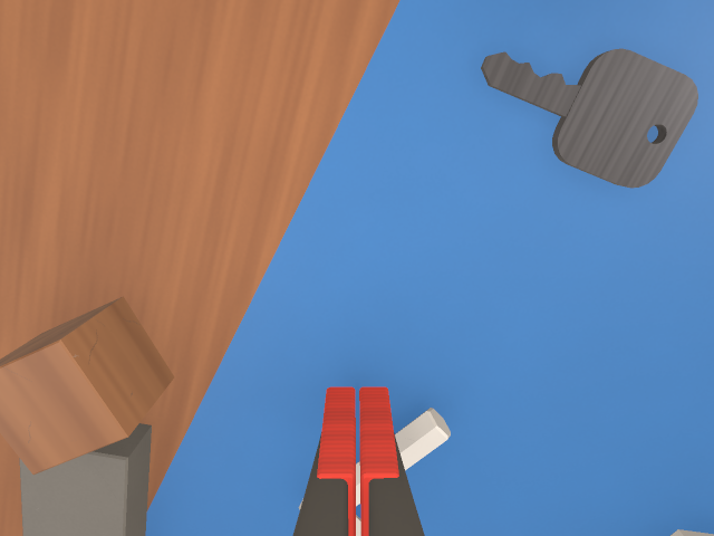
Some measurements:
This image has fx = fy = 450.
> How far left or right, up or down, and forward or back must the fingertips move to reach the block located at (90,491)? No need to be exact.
For the jaws to reach the block located at (90,491), they need to travel 7 cm left, 2 cm down and 1 cm back.
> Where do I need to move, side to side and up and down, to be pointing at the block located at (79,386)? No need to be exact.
For the TCP to aim directly at the block located at (79,386), the required in-plane correction is 6 cm left and 2 cm up.
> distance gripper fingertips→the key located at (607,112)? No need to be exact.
Straight-line range from the fingertips to the key located at (607,112): 9 cm.
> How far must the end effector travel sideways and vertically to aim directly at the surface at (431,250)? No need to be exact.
The horizontal and vertical correction to target the surface at (431,250) is 2 cm right and 4 cm up.
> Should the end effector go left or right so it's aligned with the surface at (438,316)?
Measured against the claw, the surface at (438,316) lies right.
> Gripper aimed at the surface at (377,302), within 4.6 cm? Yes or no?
yes
